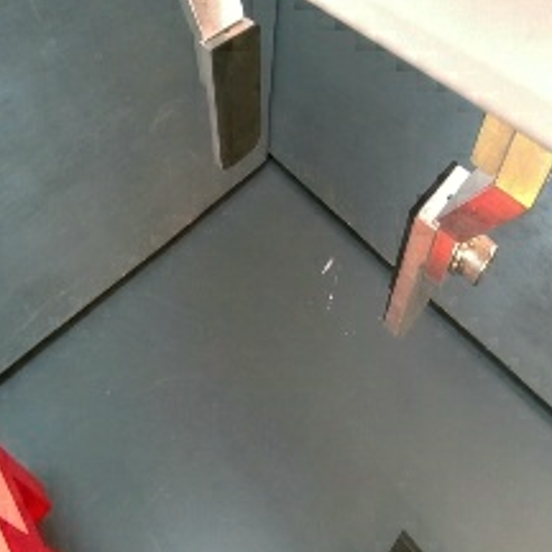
Query: Can you tell how far pixel (300, 187) is from the camera? Report lengths in centimetres.
Result: 43.2 centimeters
Query: Camera distance of pixel (249, 318)? Report lengths in centimetres.
Result: 35.1 centimeters
Query: How far does the camera sit from pixel (118, 251)? Report lengths in centimetres.
Result: 36.2 centimeters
Query: Which is farther out, pixel (62, 37) or pixel (328, 185)?
Result: Pixel (328, 185)
Query: Range to pixel (169, 274)? Report lengths in centimetres.
Result: 37.6 centimeters
Query: What's the straight distance from pixel (169, 274) over to pixel (328, 185)? Report lengths in centimetres.
Result: 17.1 centimeters
